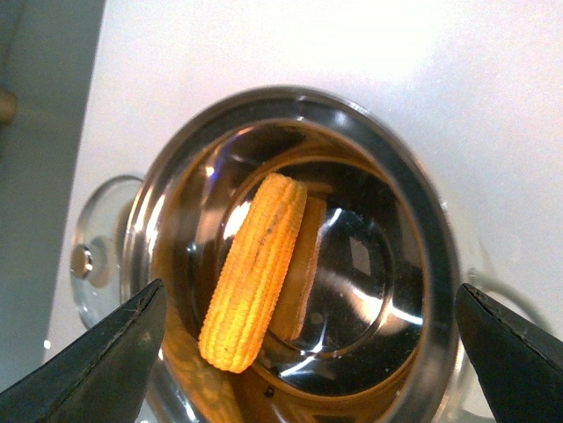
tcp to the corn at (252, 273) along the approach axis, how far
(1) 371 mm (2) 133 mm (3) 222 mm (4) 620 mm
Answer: (2)
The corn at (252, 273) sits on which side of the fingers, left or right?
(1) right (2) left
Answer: (2)
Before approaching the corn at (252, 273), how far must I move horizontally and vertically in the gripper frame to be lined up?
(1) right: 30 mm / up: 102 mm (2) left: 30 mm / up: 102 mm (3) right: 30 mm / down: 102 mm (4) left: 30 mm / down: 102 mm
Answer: (4)
